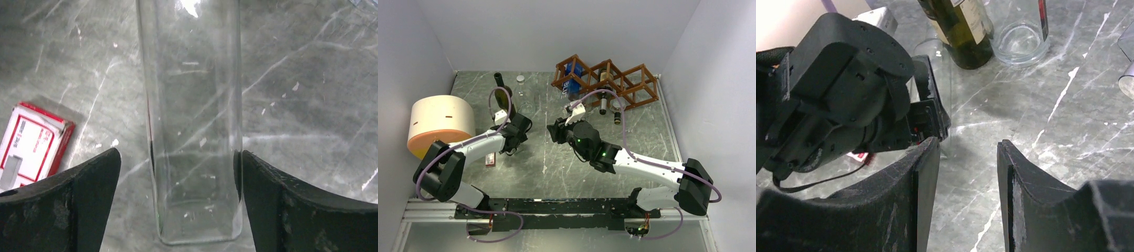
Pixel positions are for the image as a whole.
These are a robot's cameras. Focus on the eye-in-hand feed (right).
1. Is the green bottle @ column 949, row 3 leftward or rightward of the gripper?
My answer: left.
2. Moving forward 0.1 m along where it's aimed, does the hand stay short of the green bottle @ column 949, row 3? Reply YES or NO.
YES
